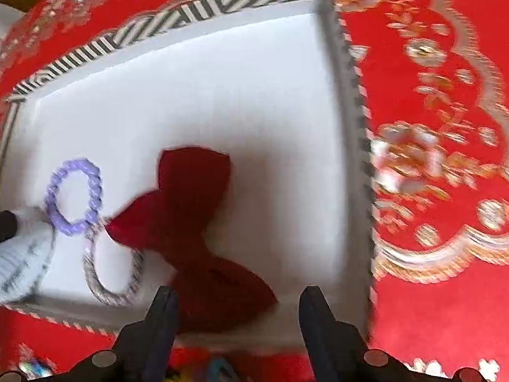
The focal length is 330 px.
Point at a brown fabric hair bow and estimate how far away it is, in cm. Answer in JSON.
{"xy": [219, 294], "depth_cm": 16.7}
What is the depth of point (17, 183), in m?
0.287
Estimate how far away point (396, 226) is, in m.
0.160
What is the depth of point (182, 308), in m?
0.168
